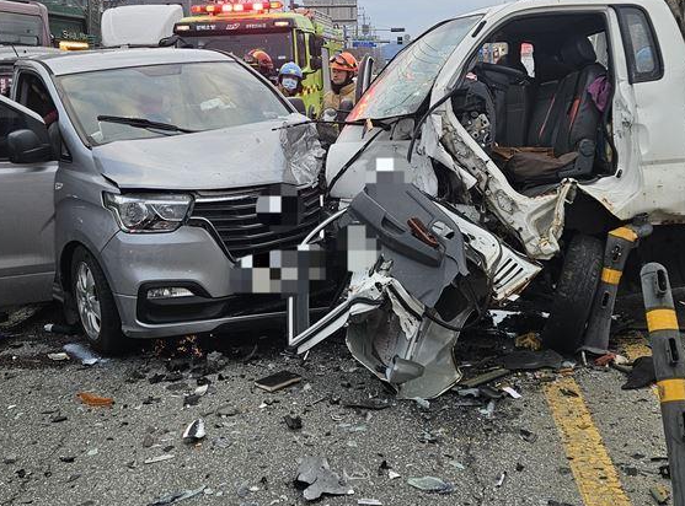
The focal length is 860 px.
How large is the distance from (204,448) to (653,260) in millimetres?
3093

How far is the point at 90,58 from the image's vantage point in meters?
6.46

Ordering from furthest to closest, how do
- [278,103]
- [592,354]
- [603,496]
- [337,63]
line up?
[337,63] > [278,103] > [592,354] > [603,496]

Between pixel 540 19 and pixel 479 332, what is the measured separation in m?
2.10

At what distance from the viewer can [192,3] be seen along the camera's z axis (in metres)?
32.2

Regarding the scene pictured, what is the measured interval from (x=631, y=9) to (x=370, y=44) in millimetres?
60677

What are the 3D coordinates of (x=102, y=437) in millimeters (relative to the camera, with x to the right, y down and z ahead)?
(-1177, 896, 4404)

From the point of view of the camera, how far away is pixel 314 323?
4942 mm

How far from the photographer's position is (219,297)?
201 inches

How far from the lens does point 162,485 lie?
388 cm

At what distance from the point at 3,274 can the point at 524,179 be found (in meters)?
3.49

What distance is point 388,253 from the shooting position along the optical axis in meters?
4.59

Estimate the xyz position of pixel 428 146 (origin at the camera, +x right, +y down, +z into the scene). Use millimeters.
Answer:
(511, -633, 5059)

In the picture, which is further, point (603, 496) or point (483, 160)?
point (483, 160)

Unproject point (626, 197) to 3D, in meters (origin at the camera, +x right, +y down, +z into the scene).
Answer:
(1.70, -0.34, 5.14)

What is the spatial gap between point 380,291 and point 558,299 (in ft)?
4.42

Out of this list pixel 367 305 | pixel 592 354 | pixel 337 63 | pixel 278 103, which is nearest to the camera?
pixel 367 305

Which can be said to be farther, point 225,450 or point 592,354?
point 592,354

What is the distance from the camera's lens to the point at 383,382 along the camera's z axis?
483cm

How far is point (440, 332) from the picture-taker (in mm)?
4480

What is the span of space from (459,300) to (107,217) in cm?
217

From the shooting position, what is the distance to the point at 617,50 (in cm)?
528

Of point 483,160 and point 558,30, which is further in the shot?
point 558,30
